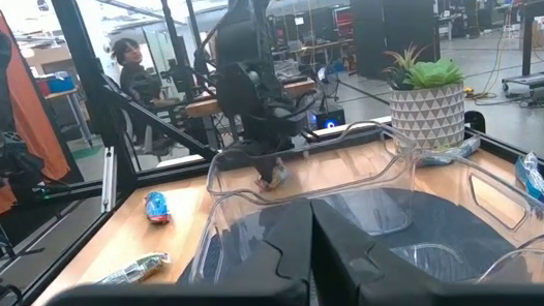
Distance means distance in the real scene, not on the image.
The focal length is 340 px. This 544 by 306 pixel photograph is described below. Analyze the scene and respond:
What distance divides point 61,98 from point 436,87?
3.482m

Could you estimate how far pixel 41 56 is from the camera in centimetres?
328.5

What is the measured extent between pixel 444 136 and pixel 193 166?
54.1 centimetres

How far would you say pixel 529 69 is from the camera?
3772mm

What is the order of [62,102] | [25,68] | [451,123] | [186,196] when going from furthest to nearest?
[62,102], [25,68], [186,196], [451,123]

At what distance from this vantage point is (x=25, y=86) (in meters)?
2.429

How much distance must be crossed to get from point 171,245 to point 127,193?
1.000ft

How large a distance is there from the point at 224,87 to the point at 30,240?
247.9 centimetres

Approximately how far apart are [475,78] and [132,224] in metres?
4.596

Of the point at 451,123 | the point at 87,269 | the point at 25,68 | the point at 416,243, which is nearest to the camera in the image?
the point at 416,243

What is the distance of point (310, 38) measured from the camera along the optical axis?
423.2cm

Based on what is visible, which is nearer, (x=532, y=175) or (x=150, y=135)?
(x=532, y=175)

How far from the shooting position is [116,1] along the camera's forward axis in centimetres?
351.5

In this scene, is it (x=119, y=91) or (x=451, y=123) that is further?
(x=119, y=91)

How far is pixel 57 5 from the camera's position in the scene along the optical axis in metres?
0.641

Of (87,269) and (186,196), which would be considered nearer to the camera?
(87,269)

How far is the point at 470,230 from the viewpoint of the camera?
385mm

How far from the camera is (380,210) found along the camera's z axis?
0.436 metres

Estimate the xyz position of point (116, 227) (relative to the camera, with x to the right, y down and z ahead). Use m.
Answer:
(-0.275, 0.133, 0.597)

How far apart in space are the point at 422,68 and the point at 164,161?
62.1cm

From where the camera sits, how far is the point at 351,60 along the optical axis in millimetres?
4328

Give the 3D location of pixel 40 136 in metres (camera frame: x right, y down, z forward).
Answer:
(-1.666, -0.115, 2.452)

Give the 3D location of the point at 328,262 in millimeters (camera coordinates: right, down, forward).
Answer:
(14, 26, 80)
